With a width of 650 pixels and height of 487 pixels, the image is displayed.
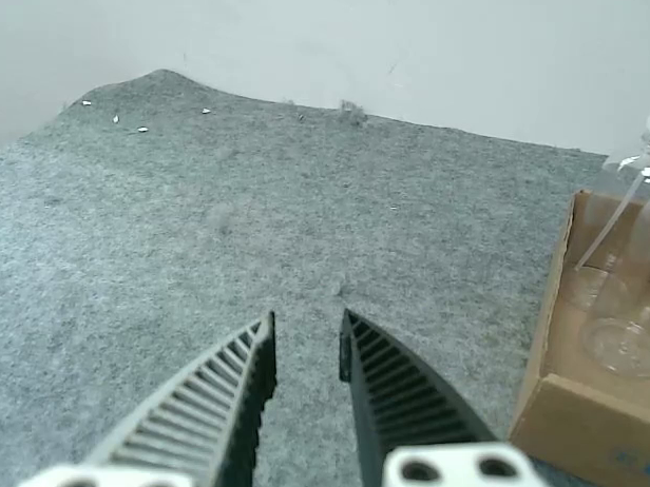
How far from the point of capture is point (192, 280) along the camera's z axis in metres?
0.337

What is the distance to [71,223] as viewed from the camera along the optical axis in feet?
1.251

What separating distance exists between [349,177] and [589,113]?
253 millimetres

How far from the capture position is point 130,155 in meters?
0.453

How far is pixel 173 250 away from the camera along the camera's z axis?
1.184ft

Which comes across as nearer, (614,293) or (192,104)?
(614,293)

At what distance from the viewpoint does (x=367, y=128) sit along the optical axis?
0.498 metres

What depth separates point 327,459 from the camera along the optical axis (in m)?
0.233

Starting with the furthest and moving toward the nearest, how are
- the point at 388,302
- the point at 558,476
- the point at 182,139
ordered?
1. the point at 182,139
2. the point at 388,302
3. the point at 558,476

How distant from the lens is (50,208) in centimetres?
39.9

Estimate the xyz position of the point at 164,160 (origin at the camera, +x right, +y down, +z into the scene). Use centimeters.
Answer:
(-15.1, -7.8, 44.8)

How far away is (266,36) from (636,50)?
0.380 metres

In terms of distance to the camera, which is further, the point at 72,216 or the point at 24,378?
the point at 72,216

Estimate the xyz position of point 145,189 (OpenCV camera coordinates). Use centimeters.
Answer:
(-15.6, -4.7, 41.4)

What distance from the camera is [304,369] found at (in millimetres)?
286

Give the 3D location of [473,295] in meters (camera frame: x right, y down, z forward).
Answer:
(0.104, 0.037, 0.334)

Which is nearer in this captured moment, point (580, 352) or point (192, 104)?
point (580, 352)

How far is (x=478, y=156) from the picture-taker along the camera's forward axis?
18.25 inches

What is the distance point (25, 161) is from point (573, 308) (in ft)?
1.579

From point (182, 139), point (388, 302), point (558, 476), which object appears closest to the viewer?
point (558, 476)

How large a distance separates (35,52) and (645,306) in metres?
0.795

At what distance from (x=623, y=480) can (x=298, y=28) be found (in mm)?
510

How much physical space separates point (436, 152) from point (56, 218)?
0.343m
